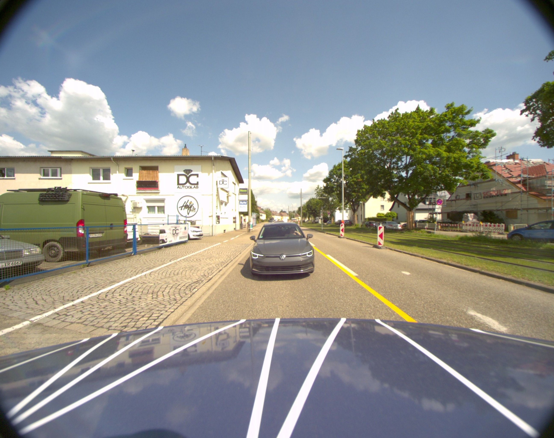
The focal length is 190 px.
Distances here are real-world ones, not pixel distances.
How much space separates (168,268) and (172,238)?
4857mm

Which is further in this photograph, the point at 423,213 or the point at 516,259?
the point at 423,213

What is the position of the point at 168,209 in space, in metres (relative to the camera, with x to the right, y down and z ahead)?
(-10.12, -1.03, 17.95)

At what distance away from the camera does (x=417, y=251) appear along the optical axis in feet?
33.0

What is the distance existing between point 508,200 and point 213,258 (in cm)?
3508

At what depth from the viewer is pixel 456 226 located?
25.2 metres

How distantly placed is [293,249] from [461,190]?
3923 cm

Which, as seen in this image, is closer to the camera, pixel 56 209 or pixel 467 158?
pixel 56 209

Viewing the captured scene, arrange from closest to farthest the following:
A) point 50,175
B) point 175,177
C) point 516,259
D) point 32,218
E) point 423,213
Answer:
point 32,218
point 516,259
point 175,177
point 50,175
point 423,213

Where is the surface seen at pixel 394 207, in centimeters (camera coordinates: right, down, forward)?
(2933, -336, 4890)

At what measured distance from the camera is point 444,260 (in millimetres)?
7613

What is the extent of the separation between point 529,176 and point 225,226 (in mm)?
36723

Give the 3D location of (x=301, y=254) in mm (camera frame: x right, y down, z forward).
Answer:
(587, 847, 4927)

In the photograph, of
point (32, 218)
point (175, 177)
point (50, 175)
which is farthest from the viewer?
point (50, 175)

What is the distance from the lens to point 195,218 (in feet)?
58.7

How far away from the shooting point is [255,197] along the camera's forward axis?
74.3 m

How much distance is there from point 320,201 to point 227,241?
5945cm

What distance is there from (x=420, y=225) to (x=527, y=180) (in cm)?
1221

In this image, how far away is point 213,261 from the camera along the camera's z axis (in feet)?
25.6

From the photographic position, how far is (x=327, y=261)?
7651 mm

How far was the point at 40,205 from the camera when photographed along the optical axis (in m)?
6.65

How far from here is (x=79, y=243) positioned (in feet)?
21.7

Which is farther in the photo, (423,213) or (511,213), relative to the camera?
(423,213)
